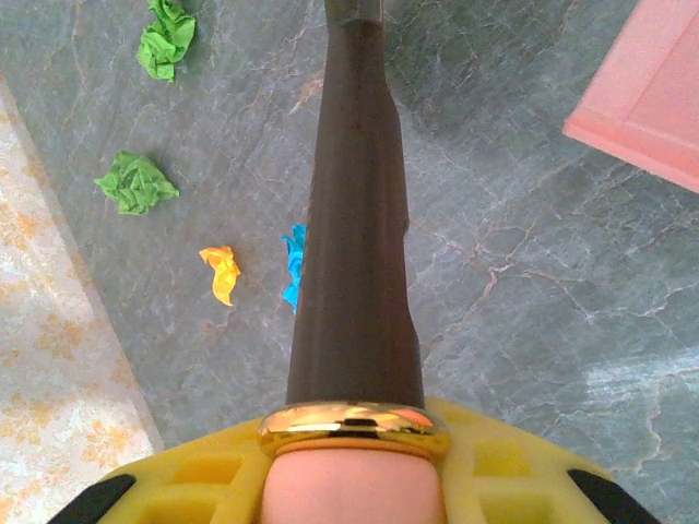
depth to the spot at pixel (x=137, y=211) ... 387 millimetres
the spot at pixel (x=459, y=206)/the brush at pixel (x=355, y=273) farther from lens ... the spot at pixel (x=459, y=206)
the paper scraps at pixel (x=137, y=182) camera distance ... 365 millimetres
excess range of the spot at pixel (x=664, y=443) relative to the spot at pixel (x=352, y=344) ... 148 millimetres
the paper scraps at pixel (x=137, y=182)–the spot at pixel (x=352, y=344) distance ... 355 millimetres
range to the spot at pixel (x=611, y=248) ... 208 millimetres
